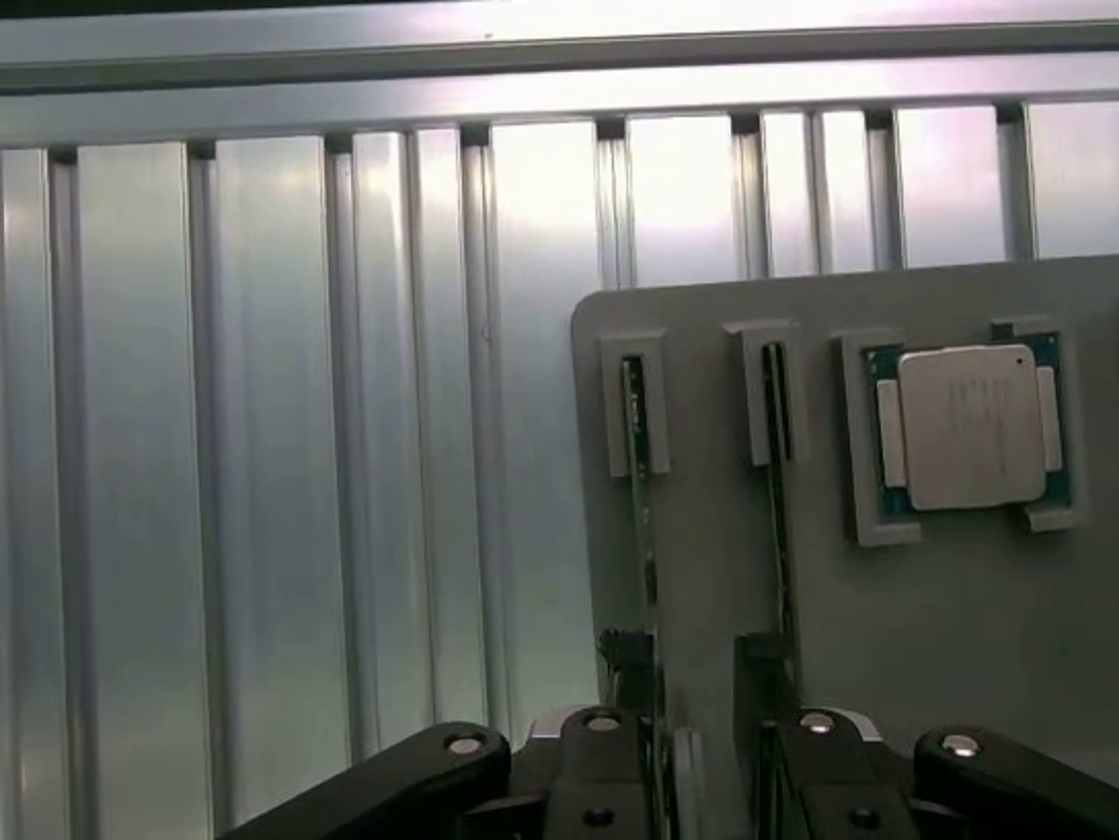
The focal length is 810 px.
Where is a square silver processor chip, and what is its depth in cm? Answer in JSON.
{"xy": [974, 438], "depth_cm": 21.6}
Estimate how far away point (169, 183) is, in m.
0.232
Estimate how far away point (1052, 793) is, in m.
0.089
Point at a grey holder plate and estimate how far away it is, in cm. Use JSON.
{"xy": [1011, 623], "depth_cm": 22.8}
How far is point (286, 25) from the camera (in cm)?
23.5
